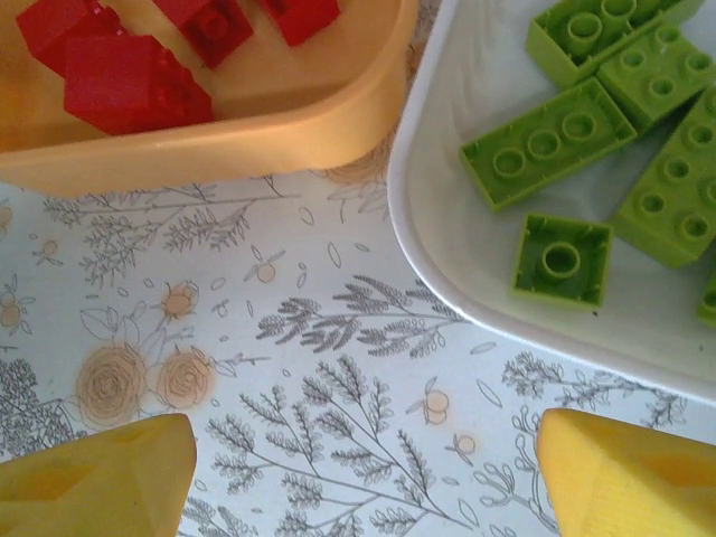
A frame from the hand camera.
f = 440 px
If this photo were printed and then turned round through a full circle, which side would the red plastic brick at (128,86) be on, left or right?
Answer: Left.
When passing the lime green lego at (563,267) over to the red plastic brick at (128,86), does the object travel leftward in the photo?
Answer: Yes.
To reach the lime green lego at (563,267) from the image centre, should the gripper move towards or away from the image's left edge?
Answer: Away from.
